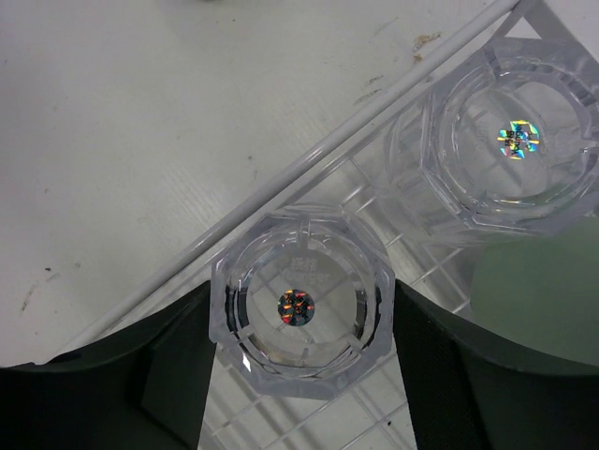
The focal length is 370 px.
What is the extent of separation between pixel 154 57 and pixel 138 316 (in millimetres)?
188

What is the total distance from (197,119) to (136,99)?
4.8 cm

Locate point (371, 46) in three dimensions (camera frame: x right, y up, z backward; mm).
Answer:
(43, 124, -247)

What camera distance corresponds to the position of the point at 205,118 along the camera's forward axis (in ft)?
0.850

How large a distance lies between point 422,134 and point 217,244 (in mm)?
176

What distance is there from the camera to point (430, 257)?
247 millimetres

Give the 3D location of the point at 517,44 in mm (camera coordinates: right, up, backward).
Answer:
(68, 60, -118)

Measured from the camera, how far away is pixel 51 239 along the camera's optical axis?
274 millimetres

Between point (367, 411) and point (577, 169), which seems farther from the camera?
point (367, 411)

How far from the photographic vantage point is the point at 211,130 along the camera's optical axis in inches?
10.20

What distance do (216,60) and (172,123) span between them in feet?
0.177

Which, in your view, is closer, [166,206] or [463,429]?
[463,429]

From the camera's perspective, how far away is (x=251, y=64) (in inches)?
10.03

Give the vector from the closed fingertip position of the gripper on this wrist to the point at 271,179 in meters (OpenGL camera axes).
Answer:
(-0.023, 0.054, -0.107)

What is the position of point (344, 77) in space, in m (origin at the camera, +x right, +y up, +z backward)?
(0.026, 0.104, -0.249)

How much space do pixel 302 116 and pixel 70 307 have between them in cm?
22.3

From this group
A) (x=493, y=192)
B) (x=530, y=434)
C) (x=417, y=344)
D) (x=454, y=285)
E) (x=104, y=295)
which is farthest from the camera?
(x=104, y=295)

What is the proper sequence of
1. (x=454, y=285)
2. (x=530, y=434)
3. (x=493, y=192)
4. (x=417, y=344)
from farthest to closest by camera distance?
(x=454, y=285)
(x=493, y=192)
(x=417, y=344)
(x=530, y=434)

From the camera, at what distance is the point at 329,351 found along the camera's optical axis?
129mm

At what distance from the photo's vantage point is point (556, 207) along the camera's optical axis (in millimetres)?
119

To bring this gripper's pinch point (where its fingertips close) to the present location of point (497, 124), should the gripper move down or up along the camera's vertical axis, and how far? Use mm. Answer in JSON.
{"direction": "up", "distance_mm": 53}

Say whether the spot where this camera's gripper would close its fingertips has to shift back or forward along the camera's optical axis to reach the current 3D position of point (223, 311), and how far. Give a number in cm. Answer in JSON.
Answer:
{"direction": "back", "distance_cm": 2.5}

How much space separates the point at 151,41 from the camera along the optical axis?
0.856 ft

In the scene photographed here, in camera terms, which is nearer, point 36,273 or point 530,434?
point 530,434

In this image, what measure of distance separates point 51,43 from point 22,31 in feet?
0.080

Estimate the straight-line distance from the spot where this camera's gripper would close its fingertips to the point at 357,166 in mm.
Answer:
123

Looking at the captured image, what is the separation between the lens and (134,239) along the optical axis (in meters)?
0.268
